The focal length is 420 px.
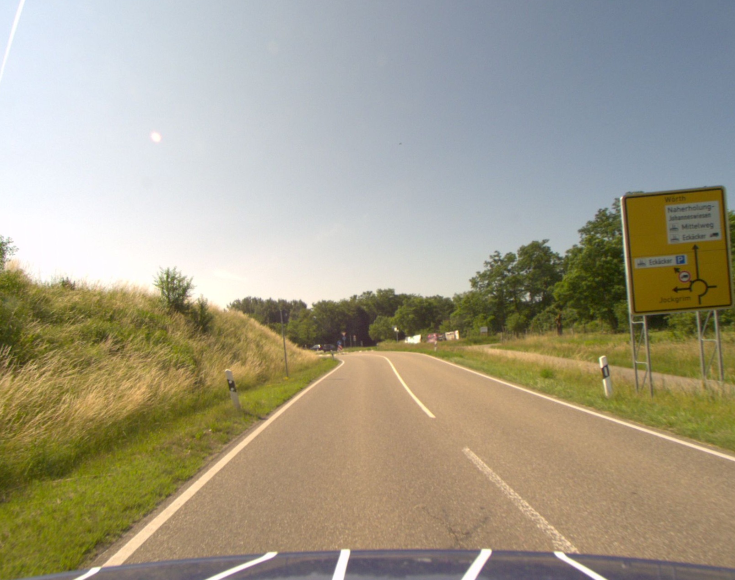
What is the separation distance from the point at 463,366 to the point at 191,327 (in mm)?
12802

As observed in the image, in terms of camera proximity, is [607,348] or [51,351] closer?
[51,351]

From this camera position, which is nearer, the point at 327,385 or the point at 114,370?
the point at 114,370

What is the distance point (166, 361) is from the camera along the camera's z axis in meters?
11.8

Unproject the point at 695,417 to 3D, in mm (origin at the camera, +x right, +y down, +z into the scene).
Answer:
(5842, 2326, 7550)

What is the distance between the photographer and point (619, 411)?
320 inches

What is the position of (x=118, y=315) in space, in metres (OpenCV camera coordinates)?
(-9.00, 0.95, 14.53)

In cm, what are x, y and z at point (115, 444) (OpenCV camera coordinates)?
(-410, 249, 626)

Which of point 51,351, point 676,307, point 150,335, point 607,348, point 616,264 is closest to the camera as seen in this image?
point 51,351

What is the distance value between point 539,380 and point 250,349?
15.3 meters

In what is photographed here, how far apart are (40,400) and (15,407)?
0.53m

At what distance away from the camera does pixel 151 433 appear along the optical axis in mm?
7376

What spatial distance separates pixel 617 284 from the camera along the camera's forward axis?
161ft

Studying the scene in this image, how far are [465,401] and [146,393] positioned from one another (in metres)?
7.42

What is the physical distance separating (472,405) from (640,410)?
3.26m

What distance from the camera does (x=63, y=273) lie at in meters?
16.2

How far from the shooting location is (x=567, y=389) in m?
10.9

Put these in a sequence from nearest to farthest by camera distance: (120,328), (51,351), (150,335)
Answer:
(51,351)
(120,328)
(150,335)

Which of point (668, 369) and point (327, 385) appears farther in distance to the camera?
point (668, 369)

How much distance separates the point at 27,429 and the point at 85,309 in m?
8.92

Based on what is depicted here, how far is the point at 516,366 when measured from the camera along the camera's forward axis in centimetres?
1846

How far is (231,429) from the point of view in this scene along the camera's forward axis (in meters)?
7.15

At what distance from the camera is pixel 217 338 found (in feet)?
70.0
